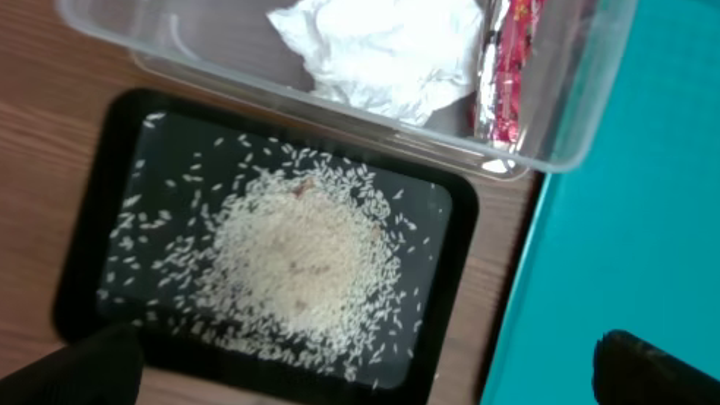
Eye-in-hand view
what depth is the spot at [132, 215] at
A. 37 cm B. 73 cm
A.
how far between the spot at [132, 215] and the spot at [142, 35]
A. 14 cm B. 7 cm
A.
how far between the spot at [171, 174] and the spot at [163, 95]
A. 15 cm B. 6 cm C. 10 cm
B.
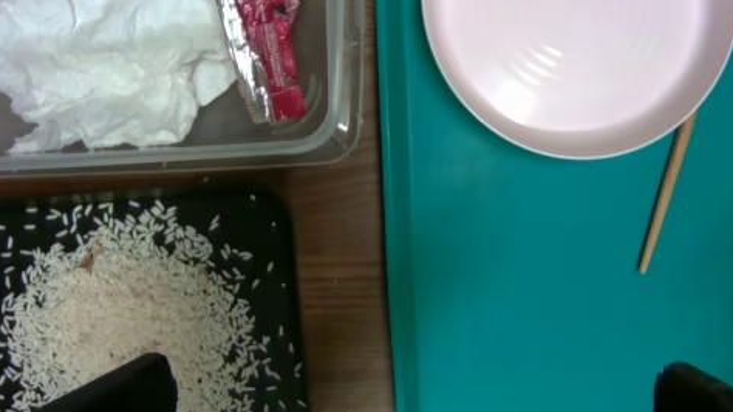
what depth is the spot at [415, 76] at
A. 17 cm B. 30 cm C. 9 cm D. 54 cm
B.
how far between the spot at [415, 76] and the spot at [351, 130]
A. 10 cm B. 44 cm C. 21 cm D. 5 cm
D.
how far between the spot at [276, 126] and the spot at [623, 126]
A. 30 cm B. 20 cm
B.
